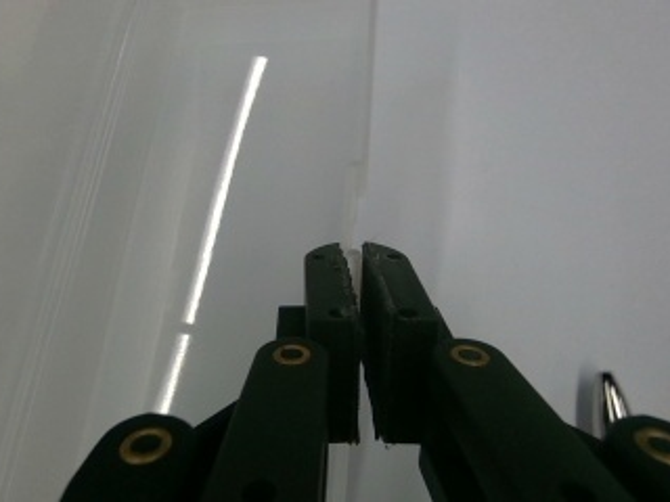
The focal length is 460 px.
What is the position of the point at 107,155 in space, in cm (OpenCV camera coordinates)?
(-9.0, -3.8, 17.4)

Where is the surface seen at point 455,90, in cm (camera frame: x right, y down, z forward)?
(4.3, -5.8, 16.5)

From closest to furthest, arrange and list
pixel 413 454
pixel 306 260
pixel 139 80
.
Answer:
pixel 306 260 < pixel 413 454 < pixel 139 80

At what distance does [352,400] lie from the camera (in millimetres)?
78

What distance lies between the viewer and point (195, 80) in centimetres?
18.3

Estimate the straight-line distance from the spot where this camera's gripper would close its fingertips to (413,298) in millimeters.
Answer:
34

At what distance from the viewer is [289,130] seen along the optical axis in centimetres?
16.8

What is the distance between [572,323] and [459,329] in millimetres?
31

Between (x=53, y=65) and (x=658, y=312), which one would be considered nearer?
(x=658, y=312)

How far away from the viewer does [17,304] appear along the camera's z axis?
15.6 centimetres

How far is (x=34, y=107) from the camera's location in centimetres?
19.0

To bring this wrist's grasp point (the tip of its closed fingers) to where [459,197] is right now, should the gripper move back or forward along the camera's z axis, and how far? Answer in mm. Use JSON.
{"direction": "forward", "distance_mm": 36}

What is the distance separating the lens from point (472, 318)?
0.443 ft

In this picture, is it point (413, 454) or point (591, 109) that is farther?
point (591, 109)

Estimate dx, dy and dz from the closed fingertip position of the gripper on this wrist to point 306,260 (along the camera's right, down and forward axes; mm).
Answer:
(-10, -6, -16)

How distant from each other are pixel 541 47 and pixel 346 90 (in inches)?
2.83

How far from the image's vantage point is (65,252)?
161 mm

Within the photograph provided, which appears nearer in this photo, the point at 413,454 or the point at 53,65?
the point at 413,454

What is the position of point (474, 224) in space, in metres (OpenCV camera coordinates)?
(0.044, -0.008, 0.146)

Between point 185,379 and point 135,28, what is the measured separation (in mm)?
161

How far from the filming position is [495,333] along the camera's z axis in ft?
0.436

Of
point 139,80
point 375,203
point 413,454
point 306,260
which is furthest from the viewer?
point 139,80

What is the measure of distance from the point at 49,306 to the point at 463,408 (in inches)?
5.88

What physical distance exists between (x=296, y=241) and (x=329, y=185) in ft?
0.077

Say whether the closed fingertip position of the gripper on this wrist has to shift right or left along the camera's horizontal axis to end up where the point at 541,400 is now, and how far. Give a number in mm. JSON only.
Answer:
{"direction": "right", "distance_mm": 24}

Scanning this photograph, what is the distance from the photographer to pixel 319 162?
6.35 inches

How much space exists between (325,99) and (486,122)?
58 mm
